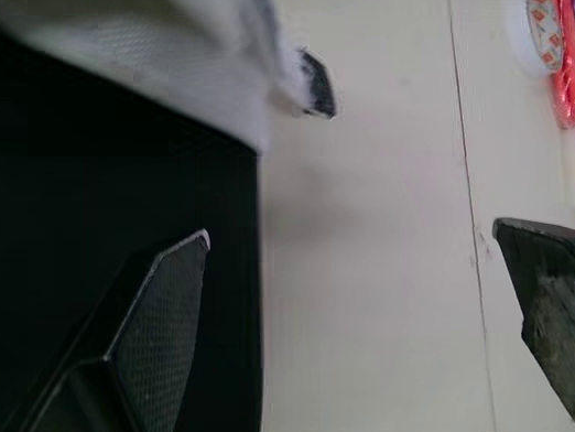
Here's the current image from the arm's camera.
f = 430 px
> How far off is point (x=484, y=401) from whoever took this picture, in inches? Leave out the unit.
10.3
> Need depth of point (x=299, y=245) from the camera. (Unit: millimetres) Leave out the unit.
176
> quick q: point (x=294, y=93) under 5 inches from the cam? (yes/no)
No
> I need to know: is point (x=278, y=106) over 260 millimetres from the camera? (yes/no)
No
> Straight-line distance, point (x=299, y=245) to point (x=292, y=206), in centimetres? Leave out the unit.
1.6
